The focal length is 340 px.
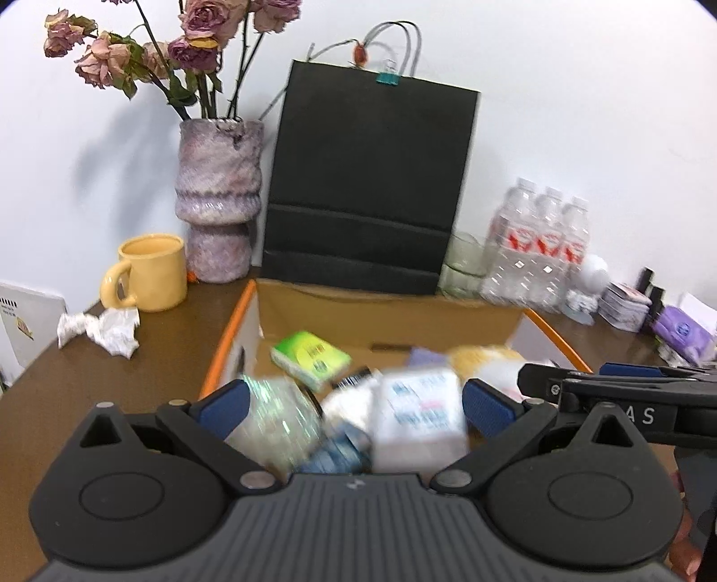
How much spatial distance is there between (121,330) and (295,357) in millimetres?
206

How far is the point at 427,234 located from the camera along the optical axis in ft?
1.457

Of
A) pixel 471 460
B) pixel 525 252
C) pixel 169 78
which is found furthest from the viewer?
pixel 525 252

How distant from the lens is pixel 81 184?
0.494 meters

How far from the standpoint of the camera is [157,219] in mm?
539

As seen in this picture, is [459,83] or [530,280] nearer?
[459,83]

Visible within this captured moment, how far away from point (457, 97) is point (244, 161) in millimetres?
296

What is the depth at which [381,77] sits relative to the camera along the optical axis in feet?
1.205

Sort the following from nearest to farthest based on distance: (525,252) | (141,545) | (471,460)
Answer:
(141,545)
(471,460)
(525,252)

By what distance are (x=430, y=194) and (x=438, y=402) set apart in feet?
0.958

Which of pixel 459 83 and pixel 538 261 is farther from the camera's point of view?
pixel 538 261

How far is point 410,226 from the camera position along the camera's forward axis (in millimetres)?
441

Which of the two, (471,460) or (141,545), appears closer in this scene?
(141,545)

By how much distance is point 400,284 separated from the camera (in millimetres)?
476

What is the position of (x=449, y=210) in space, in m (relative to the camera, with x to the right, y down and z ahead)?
(0.124, -0.121, 0.427)

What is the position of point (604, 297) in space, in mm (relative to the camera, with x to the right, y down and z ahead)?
(562, -6, 610)

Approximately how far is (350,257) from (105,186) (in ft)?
1.726

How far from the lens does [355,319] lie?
0.368m

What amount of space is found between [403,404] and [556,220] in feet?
1.583

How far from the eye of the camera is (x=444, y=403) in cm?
22.3

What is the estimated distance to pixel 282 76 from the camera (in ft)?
1.440

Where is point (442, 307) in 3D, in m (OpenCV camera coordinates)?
(0.096, 0.008, 0.372)

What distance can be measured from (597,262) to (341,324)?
51.8cm
